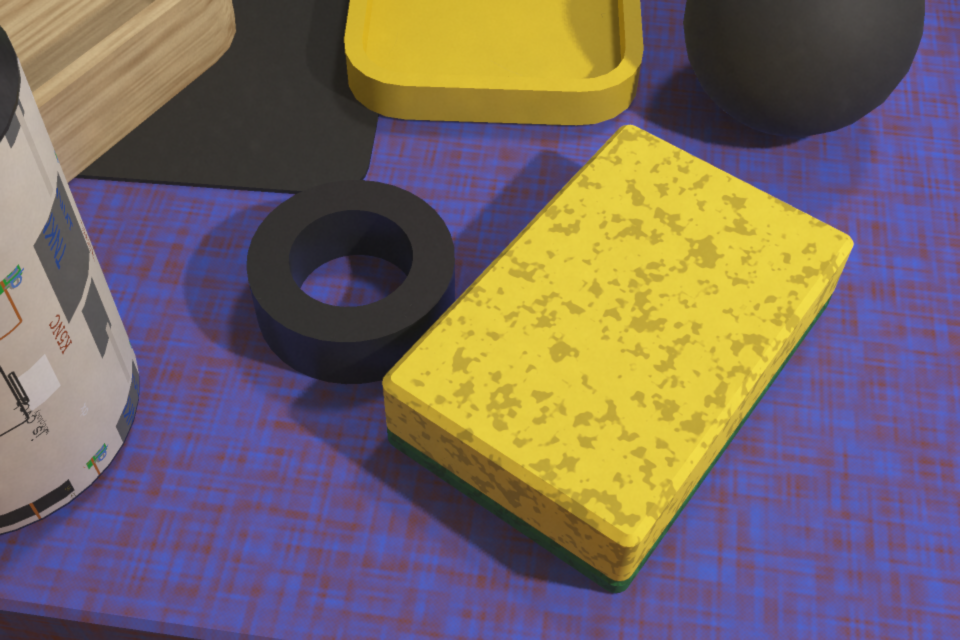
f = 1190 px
**Question:** Could you estimate how far the spot at <39, 493> is from the camera (centimeters)? Number only.
**Answer:** 27.0

**Question:** Could you estimate how far the sponge seen at <614, 351> is from the camera (centimeters)? Number only.
**Answer:** 27.9

**Question:** Could you estimate how far the spot at <568, 487> is from the camera (centimeters)? Number only.
**Answer:** 25.8

**Question:** Could you estimate how far the spot at <305, 402> is from the camera (centimeters)? Number only.
**Answer:** 30.2

